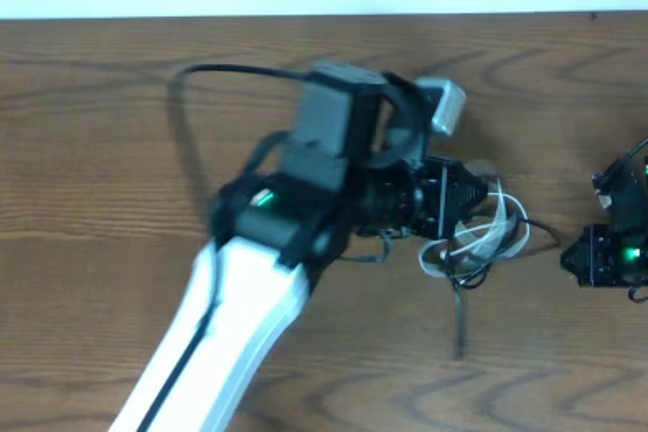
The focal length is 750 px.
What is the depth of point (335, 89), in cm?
51.7
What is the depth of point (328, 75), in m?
0.527
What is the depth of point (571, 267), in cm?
86.3
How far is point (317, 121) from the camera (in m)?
0.528
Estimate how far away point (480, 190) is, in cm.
69.9
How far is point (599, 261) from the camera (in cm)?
78.0
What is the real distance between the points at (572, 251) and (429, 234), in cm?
28.5
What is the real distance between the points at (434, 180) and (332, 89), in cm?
13.1
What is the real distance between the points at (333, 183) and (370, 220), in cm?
6.5
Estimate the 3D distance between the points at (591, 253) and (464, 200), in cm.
16.1
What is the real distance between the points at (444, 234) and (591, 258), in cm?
22.1
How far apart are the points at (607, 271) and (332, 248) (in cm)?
36.8
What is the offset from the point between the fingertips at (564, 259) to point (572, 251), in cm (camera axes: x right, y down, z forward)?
0.5, -0.9, -2.5
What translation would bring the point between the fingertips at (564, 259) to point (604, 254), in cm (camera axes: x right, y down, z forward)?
2.3, -0.2, -10.2
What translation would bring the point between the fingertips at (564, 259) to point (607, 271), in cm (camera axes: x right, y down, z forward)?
2.7, 1.5, -10.0
